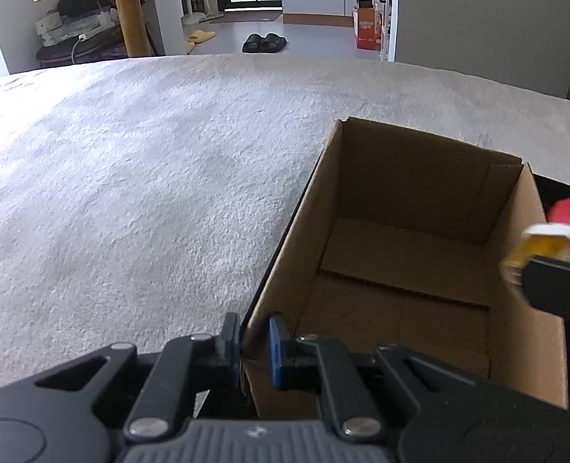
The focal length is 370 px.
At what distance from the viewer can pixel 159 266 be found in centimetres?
28.8

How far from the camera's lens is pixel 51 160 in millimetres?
437

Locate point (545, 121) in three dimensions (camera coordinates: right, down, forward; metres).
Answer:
(0.447, -0.184, 0.477)

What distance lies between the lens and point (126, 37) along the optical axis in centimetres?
91.6

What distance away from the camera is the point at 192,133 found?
454 mm

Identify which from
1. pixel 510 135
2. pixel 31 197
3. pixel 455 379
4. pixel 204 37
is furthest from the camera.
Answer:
pixel 204 37

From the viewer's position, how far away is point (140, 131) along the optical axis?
47.3 cm

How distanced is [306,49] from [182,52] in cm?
73.8

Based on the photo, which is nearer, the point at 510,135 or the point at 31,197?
the point at 31,197

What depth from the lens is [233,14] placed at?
9.020 ft

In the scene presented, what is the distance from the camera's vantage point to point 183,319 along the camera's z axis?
0.828 feet

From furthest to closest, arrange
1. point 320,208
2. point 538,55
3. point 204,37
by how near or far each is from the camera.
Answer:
point 204,37 → point 538,55 → point 320,208

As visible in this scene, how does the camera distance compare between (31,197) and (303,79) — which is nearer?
(31,197)

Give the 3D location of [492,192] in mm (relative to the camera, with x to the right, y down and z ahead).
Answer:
(155, -28, 236)

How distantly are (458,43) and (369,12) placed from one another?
2.438 feet

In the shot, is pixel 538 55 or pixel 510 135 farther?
pixel 538 55

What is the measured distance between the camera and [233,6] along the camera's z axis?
9.329ft

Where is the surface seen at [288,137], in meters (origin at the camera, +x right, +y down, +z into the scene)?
(0.006, -0.116, 0.437)

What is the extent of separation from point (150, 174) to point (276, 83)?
0.951ft

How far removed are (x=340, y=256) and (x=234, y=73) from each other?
1.560 ft

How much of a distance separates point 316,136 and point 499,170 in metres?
0.254

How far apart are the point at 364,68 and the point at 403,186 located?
0.449 meters

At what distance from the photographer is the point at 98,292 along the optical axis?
0.273 m
